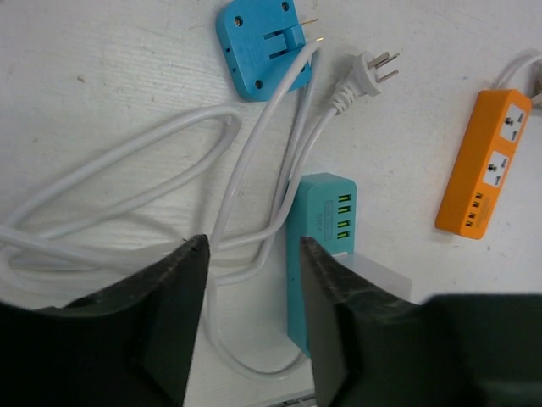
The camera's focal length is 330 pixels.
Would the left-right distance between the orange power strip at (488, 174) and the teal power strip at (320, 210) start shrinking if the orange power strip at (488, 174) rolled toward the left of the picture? yes
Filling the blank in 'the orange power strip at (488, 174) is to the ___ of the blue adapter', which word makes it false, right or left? left
